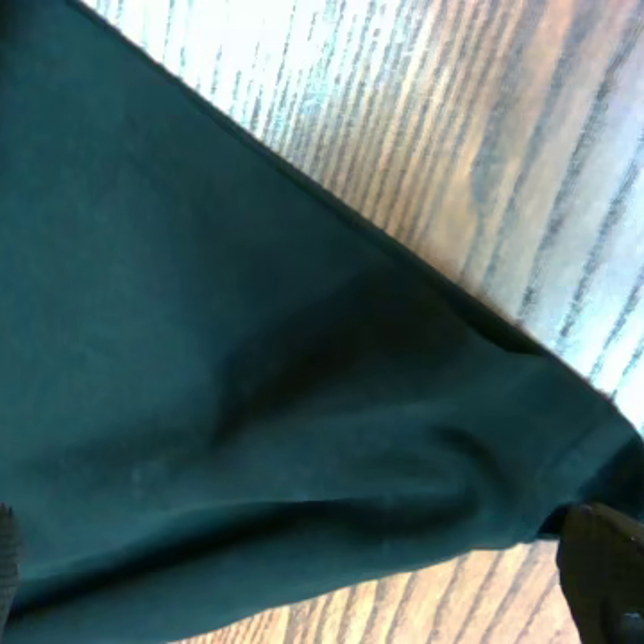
is the fabric located at [68, 319] more right than the gripper fingers
Return a boolean. -> False
How far should the end effector advance along its axis to be level with the fabric located at [68, 319], in inches? A rough figure will do. Spell it out. -> Three inches.
